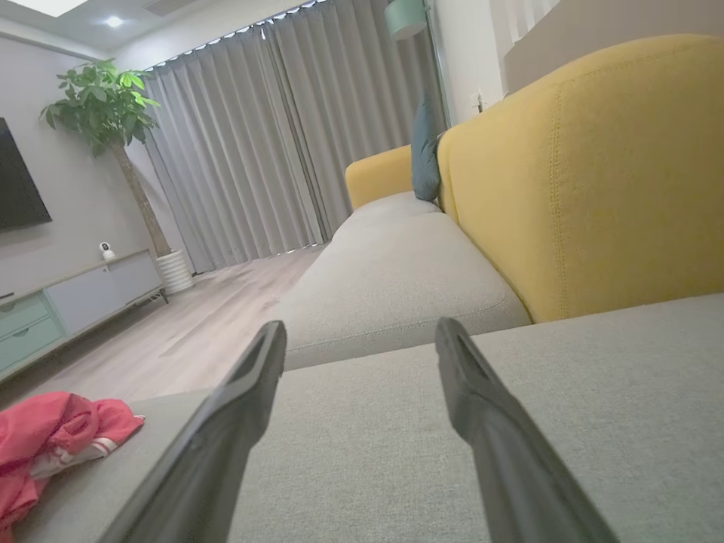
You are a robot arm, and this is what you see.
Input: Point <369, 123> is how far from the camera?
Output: ~363.3 cm.
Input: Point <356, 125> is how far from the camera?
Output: ~364.8 cm.
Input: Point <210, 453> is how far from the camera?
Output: ~6.5 cm.
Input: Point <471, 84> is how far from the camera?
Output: ~227.8 cm.
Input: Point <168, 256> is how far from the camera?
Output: ~335.5 cm.
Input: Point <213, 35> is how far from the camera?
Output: ~356.4 cm.
